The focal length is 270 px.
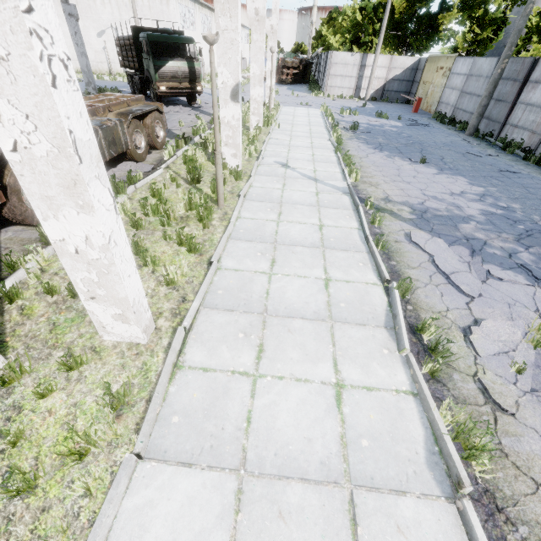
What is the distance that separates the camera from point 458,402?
3.20 meters

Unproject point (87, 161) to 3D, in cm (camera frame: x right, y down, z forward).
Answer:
(-151, -90, 223)

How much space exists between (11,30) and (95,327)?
10.5 feet

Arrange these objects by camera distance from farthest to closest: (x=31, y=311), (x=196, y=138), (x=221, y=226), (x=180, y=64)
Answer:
1. (x=180, y=64)
2. (x=196, y=138)
3. (x=221, y=226)
4. (x=31, y=311)

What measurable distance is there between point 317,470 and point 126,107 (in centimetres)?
1108

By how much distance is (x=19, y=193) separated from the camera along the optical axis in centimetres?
506

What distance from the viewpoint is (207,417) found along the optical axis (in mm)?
2914

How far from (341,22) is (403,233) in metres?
38.2

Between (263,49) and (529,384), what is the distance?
1427 cm

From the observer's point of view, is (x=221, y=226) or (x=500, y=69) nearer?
(x=221, y=226)

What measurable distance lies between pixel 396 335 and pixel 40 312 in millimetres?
5132

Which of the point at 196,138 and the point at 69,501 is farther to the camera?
the point at 196,138

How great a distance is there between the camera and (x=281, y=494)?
8.00 feet

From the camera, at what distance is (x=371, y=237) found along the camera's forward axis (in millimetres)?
6117

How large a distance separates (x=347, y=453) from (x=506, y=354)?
282cm

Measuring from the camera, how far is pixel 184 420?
2875 mm

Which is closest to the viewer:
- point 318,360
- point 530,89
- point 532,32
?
point 318,360

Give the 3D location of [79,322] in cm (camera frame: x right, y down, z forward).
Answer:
(-268, 73, 380)

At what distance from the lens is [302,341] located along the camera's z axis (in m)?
3.77

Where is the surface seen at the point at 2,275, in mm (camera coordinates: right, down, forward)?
(-4397, 90, 4445)

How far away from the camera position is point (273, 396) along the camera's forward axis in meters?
3.14

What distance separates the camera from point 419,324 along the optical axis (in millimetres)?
4043

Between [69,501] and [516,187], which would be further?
[516,187]
